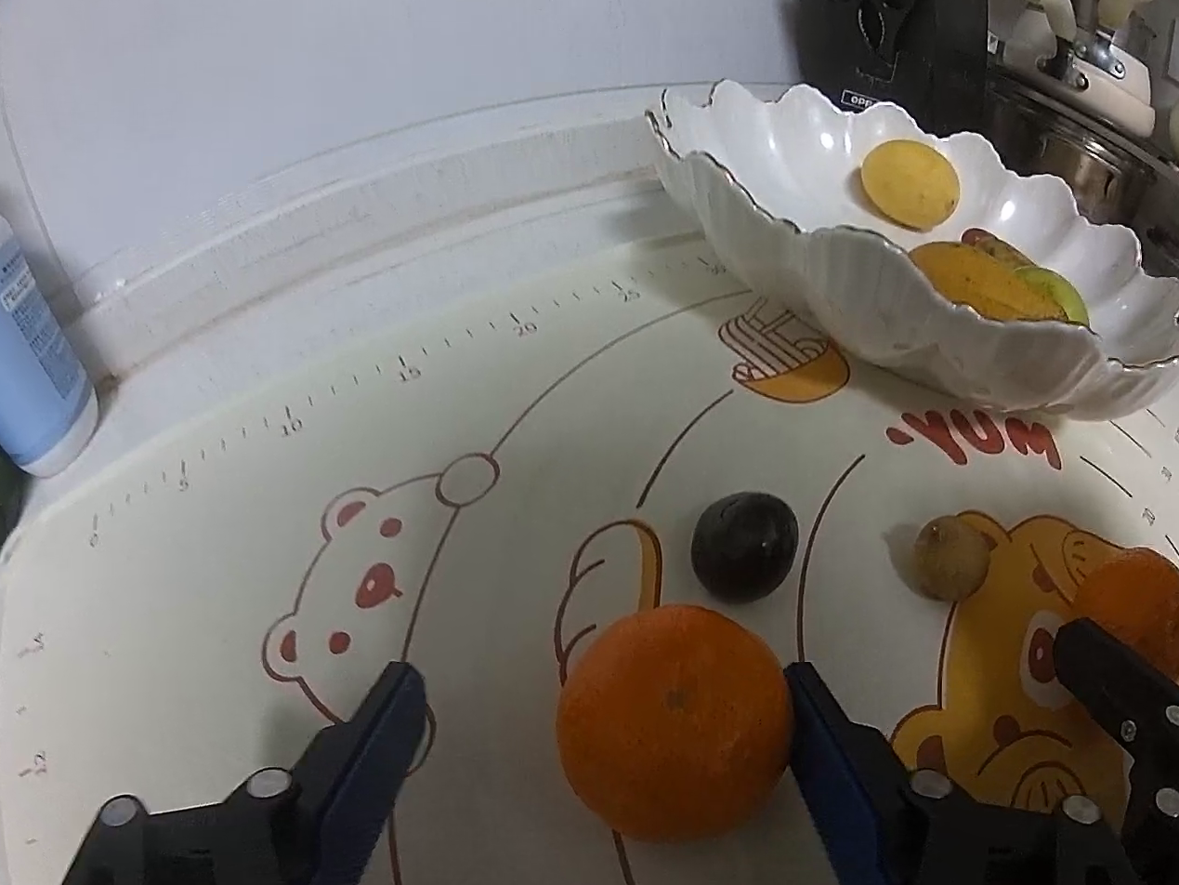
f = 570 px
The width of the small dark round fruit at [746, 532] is 26 mm.
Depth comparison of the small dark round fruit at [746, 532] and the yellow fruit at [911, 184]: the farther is the yellow fruit.
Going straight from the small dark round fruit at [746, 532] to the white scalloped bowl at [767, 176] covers 252 mm.
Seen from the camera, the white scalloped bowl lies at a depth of 273 mm.
